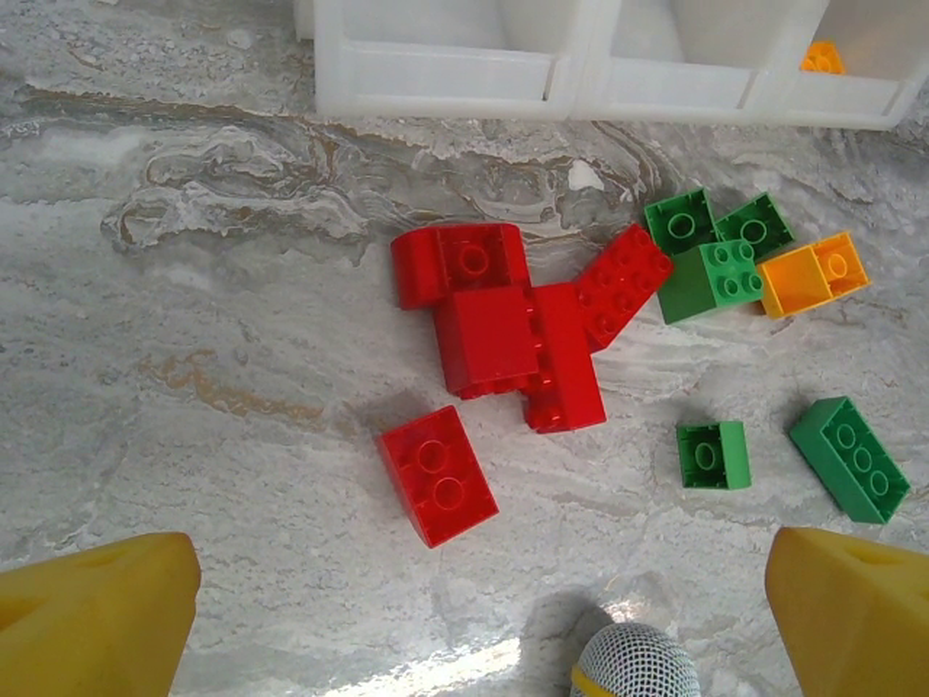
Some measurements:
<question>Is the green brick at [846, 456] less than 5 inches from where the fingers end? Format: JSON</question>
<answer>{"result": false}</answer>
<question>How far is it from the fingertips to the orange lego at [815, 275]? Give it in inches. Format: JSON</question>
<answer>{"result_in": 11.0}</answer>
<question>How much farther forward along the tool axis is the red lego at [427, 453] than the fingertips? Give it in inches. Format: JSON</question>
<answer>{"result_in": 4.7}</answer>
<question>Operator check: the red lego at [427, 453] left or right of TCP? Format: JSON</question>
<answer>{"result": "left"}</answer>
